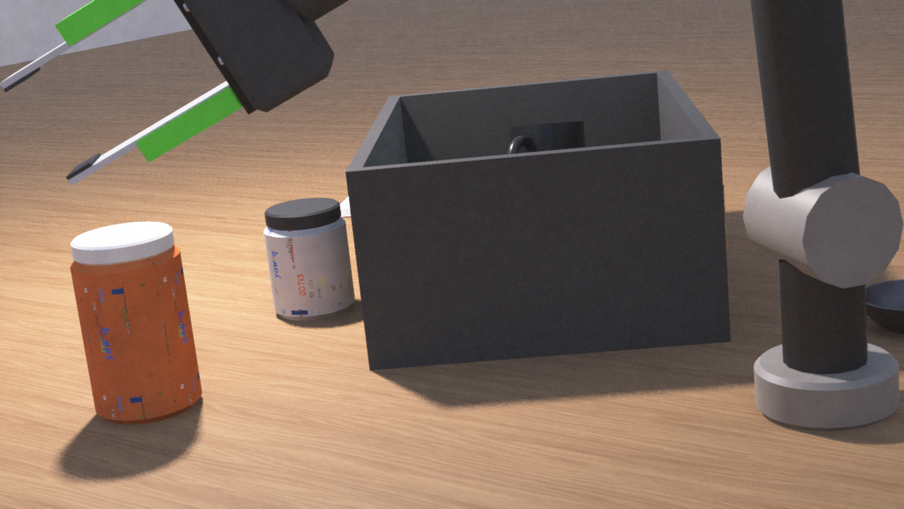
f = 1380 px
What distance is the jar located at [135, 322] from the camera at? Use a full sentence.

The distance between the lens and the jar located at [135, 322] is 106 centimetres.

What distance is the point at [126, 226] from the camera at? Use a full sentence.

The distance between the lens and the point at [126, 226] is 111 centimetres.

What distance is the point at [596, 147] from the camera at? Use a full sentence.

The distance between the lens and the point at [596, 147] is 111 centimetres.

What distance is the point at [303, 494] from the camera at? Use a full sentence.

The distance between the lens and the point at [303, 494] is 93 centimetres.

